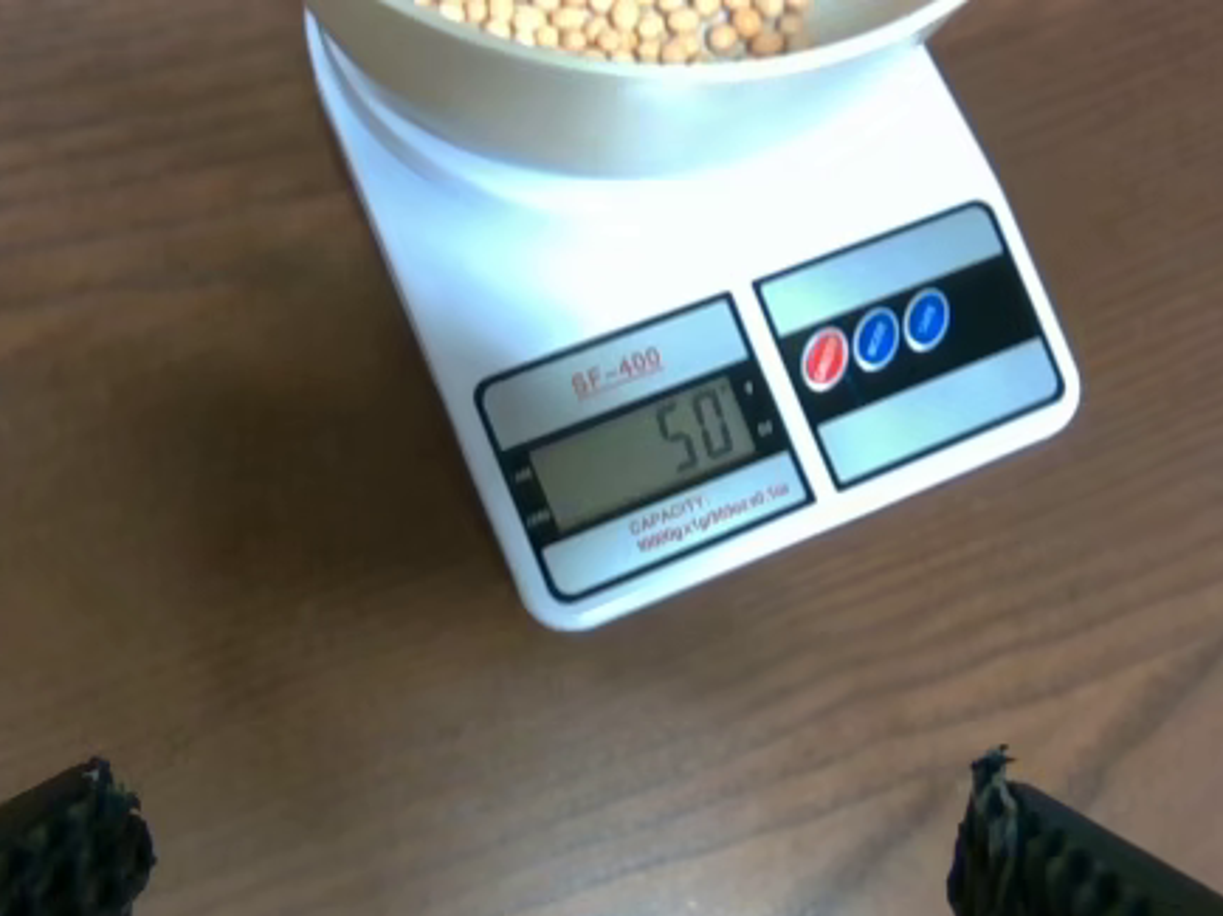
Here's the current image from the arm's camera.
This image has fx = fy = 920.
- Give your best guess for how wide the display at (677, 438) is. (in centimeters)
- 2.1 cm
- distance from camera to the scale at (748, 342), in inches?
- 8.7 in
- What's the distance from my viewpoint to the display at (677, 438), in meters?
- 0.217 m
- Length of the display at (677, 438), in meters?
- 0.051 m
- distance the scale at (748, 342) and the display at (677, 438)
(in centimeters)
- 3.0 cm
